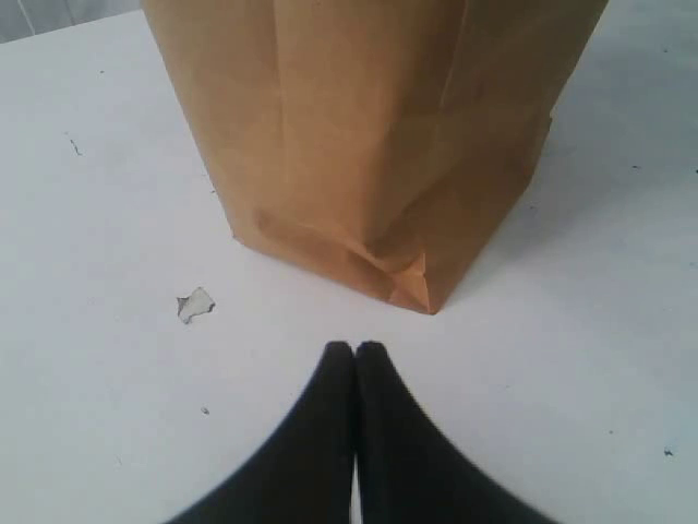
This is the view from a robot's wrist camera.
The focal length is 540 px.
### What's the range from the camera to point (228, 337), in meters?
0.255

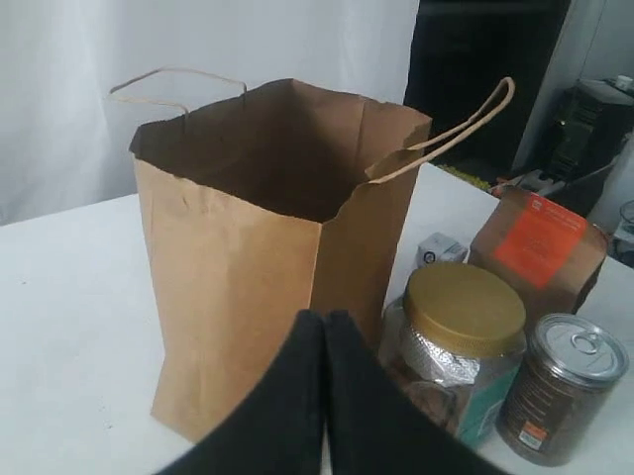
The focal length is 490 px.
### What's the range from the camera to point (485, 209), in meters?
0.862

